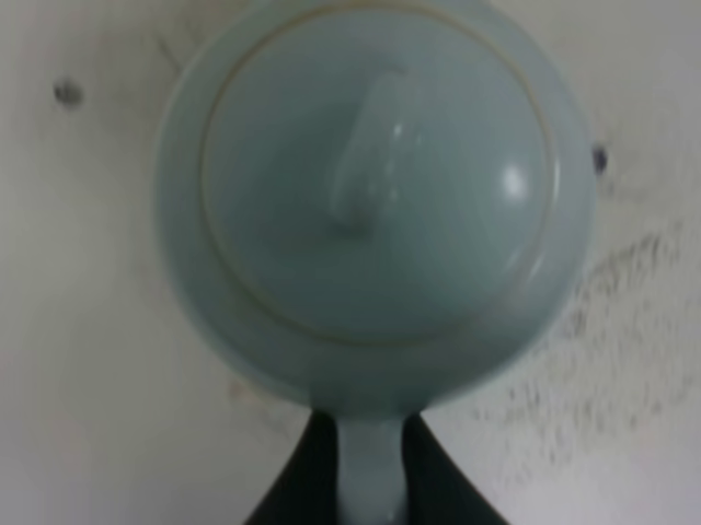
The point at <633, 26> is how far from the camera, in cm? Round it. Answer: The depth is 23cm.
Could you estimate how far the point at <698, 89> is from the camera, in cm? Round it. Answer: I'd estimate 23cm.
Straight-line distance, the point at <633, 26> to the point at <698, 89>, in cm? Round it. Answer: Approximately 3cm.
